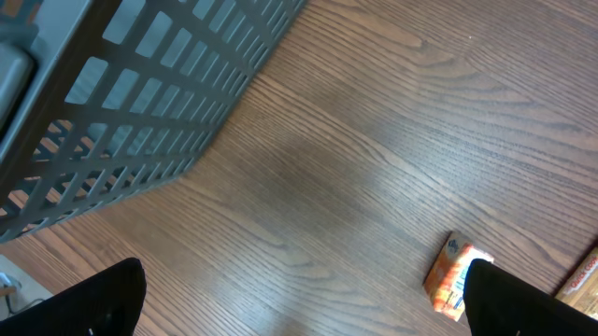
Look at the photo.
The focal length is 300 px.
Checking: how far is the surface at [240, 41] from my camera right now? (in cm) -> 26.5 cm
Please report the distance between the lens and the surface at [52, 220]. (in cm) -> 19.5 cm
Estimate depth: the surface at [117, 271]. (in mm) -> 82 mm
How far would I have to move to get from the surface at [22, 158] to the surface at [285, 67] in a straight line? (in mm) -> 276 mm
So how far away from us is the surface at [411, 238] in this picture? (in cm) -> 34.7 cm
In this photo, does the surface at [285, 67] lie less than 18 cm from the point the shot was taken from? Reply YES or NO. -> NO
